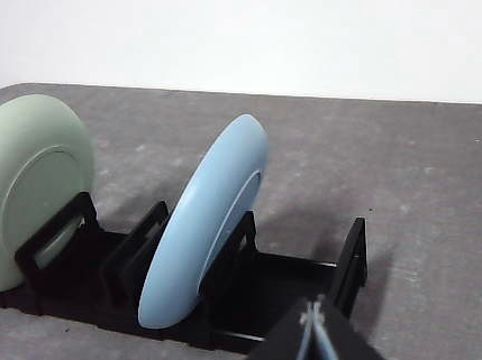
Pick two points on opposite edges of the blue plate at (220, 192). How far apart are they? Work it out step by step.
True size ≈ 18.0 cm
Edges: (145, 327), (259, 125)
Size in the image = √((259 − 145)² + (327 − 125)²) = 232 px
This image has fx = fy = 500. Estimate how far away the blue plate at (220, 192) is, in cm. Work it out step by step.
Depth = focal length × true size ÷ size in the image = 500 × 18.0 ÷ 232 = 38.8 cm
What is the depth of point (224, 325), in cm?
45.7
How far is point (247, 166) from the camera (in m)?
0.380
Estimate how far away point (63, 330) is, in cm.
48.4
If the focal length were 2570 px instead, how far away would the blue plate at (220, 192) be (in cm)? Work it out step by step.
Depth = focal length × true size ÷ size in the image = 2570 × 18.0 ÷ 232 = 199.4 cm
